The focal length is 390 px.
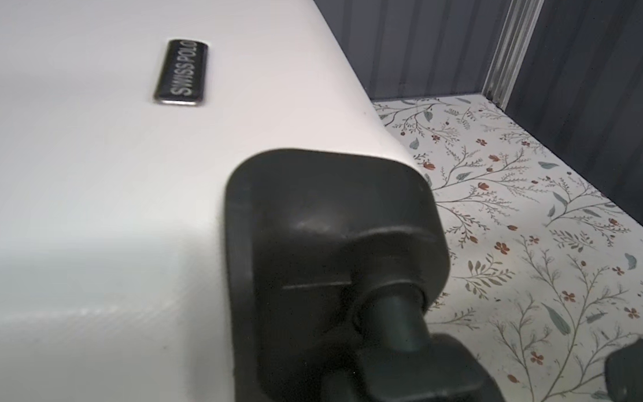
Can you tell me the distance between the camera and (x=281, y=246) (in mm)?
101

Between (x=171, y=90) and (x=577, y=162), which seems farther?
(x=577, y=162)

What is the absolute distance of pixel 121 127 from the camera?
0.381 ft

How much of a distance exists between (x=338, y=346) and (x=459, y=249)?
30.3 cm

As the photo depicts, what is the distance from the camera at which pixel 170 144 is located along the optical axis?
0.11 metres

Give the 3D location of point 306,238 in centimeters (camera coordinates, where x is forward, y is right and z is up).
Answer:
(10.4, -0.3, -0.9)

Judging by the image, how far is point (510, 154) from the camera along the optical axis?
53.9 centimetres

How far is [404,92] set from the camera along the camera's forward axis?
68.6 centimetres

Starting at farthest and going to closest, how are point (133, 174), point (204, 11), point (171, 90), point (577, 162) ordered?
point (577, 162)
point (204, 11)
point (171, 90)
point (133, 174)

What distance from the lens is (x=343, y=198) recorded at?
4.31 inches

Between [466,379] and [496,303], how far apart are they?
0.29 meters

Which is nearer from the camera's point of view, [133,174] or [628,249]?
[133,174]

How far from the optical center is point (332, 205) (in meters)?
0.11

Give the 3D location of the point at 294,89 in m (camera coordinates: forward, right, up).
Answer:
(0.150, -0.009, 0.038)

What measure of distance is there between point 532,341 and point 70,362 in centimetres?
33.8

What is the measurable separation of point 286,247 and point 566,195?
495 millimetres

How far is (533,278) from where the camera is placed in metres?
0.36

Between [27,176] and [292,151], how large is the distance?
5.9 centimetres

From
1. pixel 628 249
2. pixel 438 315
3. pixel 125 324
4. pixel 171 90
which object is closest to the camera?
pixel 125 324

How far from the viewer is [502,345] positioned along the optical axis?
0.31 meters

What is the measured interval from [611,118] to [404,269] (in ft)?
1.95

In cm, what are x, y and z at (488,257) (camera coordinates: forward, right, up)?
(38.4, 17.7, -5.6)

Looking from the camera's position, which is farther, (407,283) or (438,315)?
(438,315)
